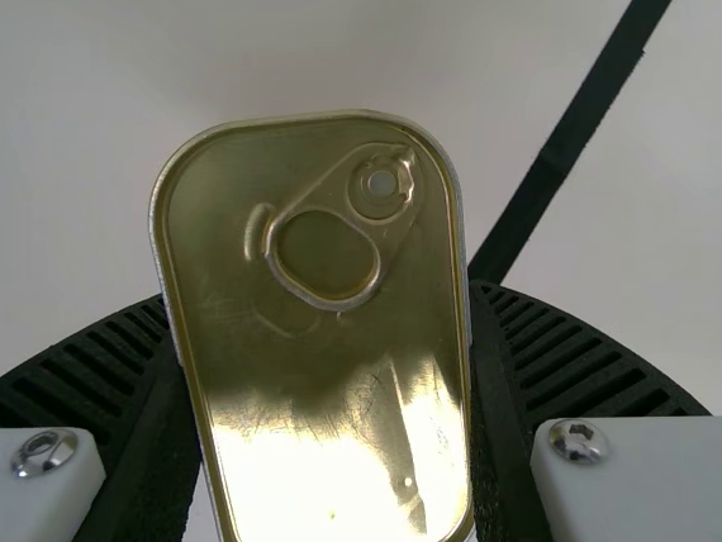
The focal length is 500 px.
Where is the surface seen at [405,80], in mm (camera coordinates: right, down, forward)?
(20, -85, 220)

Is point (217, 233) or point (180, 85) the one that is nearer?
point (217, 233)

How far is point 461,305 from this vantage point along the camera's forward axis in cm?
9.2

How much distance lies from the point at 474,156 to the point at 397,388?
163 mm

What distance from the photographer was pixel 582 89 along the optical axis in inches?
9.20

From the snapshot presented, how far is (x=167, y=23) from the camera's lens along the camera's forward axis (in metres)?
0.202

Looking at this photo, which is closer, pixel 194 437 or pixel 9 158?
pixel 194 437

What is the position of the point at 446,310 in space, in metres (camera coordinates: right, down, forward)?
(0.016, 0.007, 0.092)

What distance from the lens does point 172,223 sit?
8.7 centimetres

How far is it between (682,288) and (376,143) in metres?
0.243

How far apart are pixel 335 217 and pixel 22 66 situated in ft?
0.596

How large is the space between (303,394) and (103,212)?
0.517ft

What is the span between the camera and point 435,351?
93 mm

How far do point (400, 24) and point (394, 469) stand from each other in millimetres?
190

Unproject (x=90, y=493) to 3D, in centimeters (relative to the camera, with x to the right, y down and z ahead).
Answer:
(-3.4, 2.8, 6.4)

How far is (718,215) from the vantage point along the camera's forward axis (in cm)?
25.6

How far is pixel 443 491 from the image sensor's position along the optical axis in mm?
97

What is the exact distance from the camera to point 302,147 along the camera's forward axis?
0.086 m

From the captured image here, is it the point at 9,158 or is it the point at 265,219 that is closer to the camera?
the point at 265,219

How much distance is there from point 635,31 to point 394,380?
0.769 ft

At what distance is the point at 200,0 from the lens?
0.665ft
